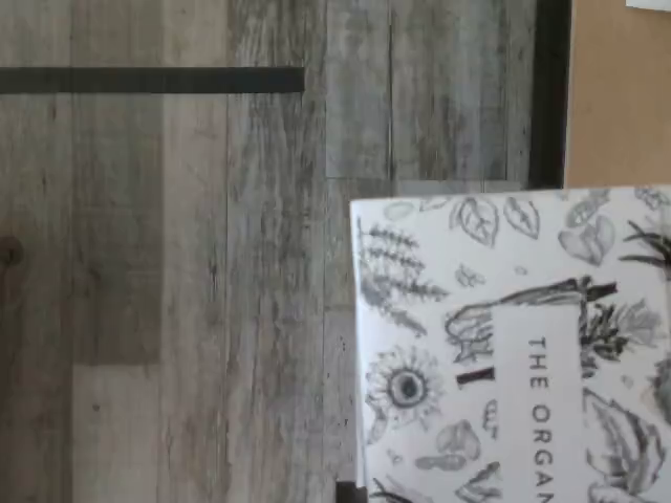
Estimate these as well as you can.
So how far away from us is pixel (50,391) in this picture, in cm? 46.5
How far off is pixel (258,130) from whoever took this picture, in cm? 46.2
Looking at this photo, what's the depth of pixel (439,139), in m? 0.467
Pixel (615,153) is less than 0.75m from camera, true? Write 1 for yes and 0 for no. 1
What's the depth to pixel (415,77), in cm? 46.4
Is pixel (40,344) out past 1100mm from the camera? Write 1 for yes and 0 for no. 0
